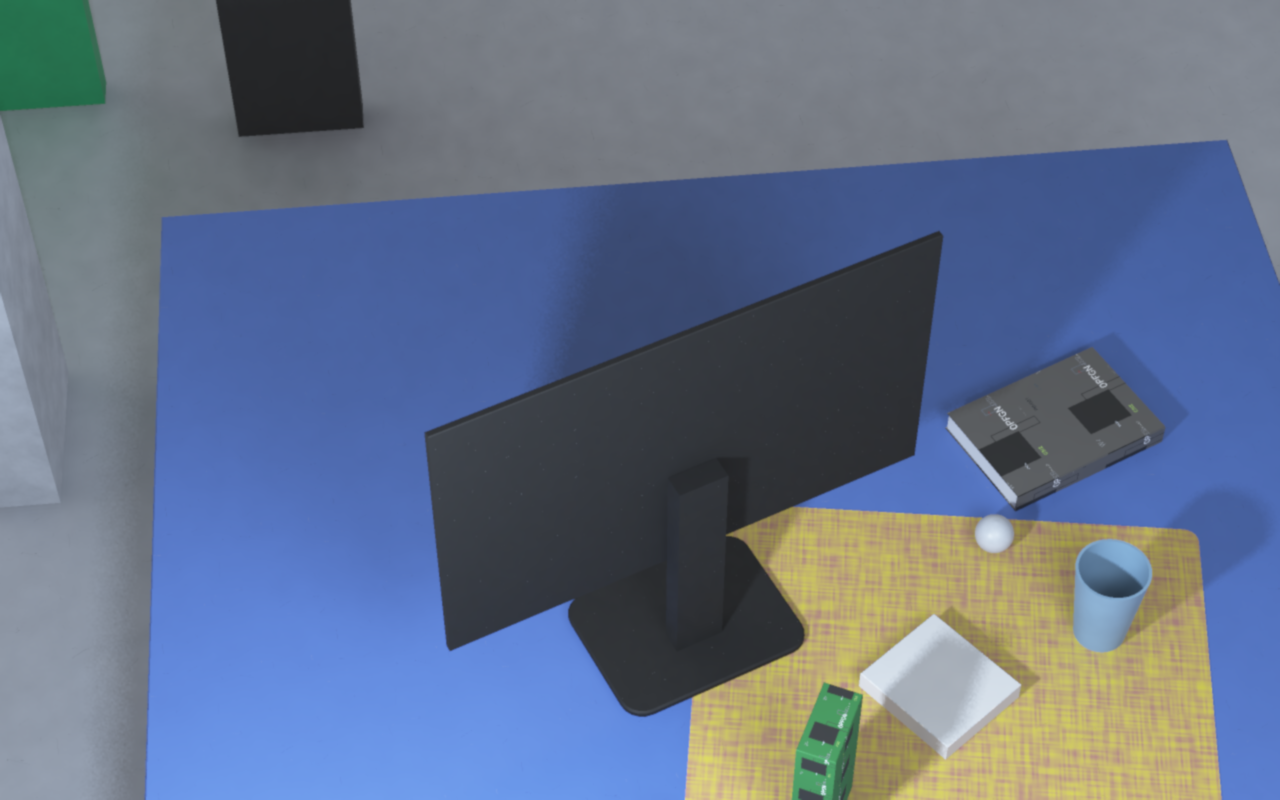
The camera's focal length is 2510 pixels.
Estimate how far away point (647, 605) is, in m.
2.727
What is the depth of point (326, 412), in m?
2.919
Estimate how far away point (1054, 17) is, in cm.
453.2
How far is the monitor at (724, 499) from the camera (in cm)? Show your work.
Actual span ≈ 54.8 cm
Opposite edges: (443, 610), (918, 424)
Span in the image = √((918 - 443)² + (610 - 424)²) = 510 px
Depth = focal length · actual span / span in the image = 2510 · 54.8 / 510 = 269.7 cm
